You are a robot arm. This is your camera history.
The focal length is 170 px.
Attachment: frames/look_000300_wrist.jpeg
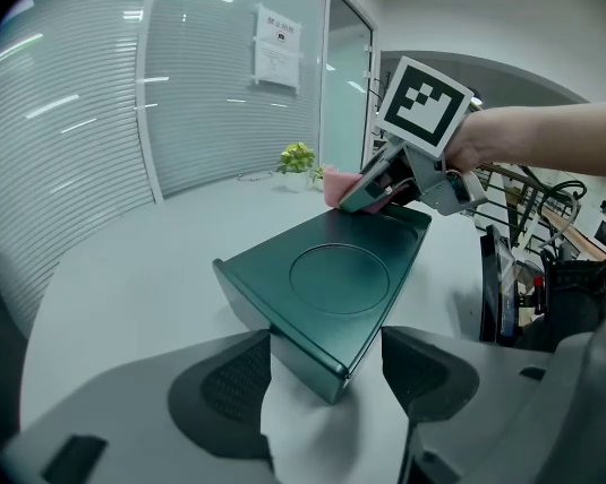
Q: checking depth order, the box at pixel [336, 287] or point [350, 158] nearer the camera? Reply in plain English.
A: The box at pixel [336, 287] is closest.
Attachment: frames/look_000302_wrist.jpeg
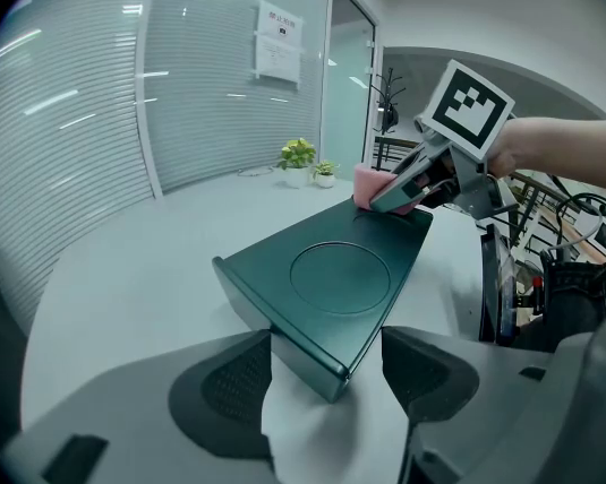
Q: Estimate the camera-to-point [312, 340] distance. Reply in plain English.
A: Estimated at 8.6 centimeters.
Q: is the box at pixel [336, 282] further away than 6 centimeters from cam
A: Yes.
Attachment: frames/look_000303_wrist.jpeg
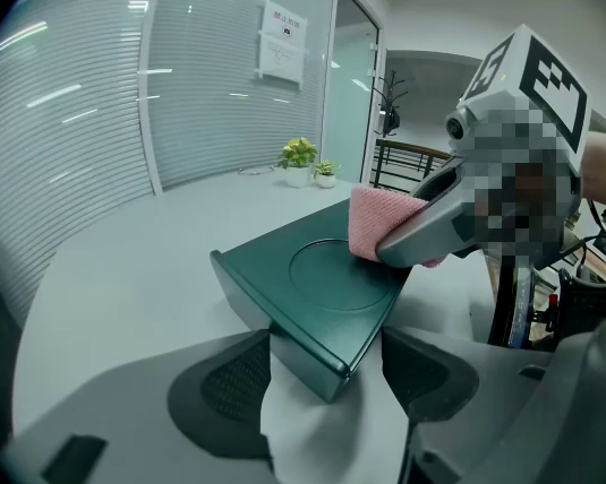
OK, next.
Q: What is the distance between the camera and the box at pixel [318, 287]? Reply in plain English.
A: The camera is 11.5 centimeters from the box at pixel [318, 287].
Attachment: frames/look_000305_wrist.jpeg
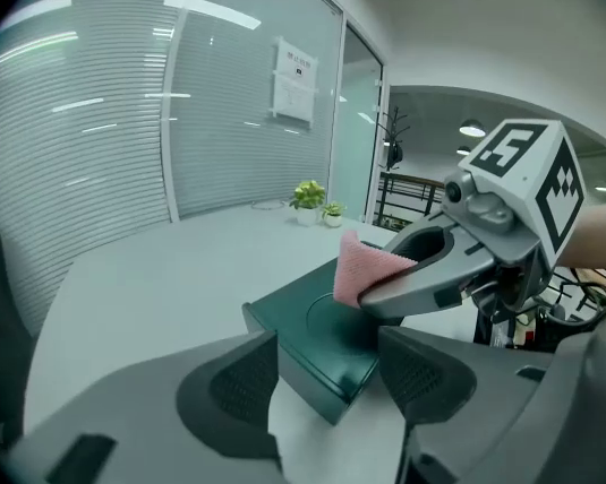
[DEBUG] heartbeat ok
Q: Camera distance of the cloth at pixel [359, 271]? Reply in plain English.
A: I'd estimate 11.9 centimeters.
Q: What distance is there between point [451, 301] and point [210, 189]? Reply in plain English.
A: They're about 89.5 centimeters apart.
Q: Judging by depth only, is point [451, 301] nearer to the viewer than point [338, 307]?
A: Yes.
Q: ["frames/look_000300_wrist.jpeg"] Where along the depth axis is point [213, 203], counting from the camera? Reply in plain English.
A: 50.7 centimeters, roughly.
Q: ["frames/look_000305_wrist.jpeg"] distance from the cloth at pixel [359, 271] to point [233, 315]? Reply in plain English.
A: approx 21.7 centimeters
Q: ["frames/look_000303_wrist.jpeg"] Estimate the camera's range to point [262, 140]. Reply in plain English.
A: Maybe 85.9 centimeters.
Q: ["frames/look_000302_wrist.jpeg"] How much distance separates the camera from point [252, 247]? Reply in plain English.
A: It's about 16.4 centimeters away.
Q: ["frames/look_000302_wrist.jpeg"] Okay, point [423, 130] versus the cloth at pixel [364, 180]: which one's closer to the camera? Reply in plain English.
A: That's point [423, 130].
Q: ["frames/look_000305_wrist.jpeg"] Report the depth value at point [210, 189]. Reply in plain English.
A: Roughly 75.0 centimeters from the viewpoint.
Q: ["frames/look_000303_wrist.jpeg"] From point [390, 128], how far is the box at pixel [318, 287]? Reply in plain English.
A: It's about 203.7 centimeters.
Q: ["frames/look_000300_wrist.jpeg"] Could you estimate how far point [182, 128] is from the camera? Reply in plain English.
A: Around 56.7 centimeters.
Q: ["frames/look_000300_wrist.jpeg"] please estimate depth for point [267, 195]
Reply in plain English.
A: 54.1 centimeters or so.
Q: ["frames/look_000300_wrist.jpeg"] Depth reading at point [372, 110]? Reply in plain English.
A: It's roughly 152.7 centimeters from the lens.
